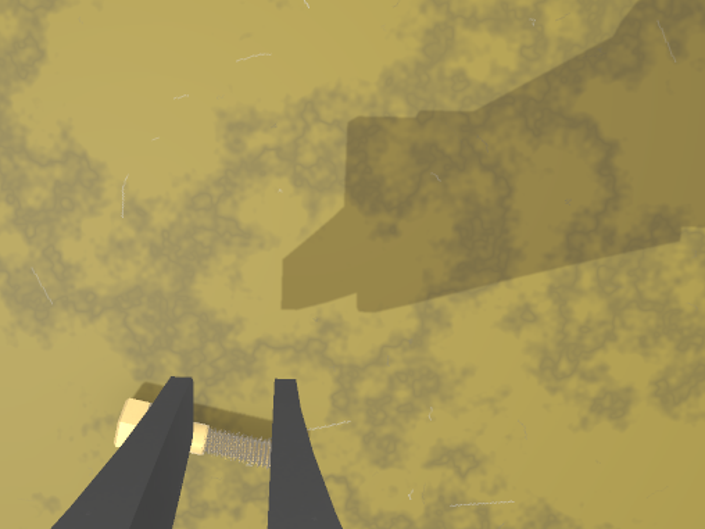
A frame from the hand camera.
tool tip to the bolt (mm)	44
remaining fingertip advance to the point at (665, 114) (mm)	42
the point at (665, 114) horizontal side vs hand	right
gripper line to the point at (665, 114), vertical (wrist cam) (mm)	up 59
